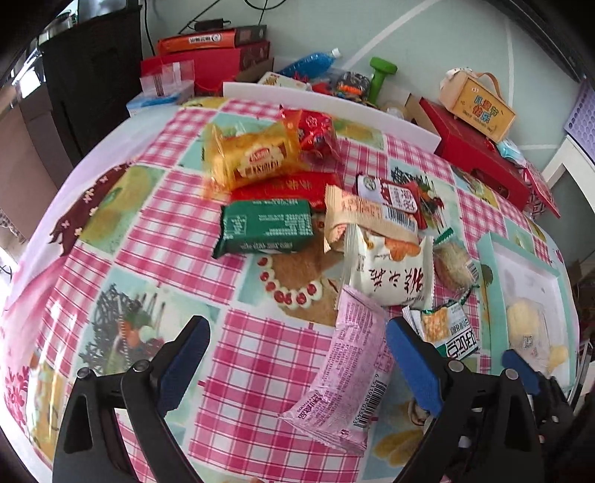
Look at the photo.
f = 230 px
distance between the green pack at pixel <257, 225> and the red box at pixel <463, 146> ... 47 cm
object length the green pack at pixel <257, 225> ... 7 cm
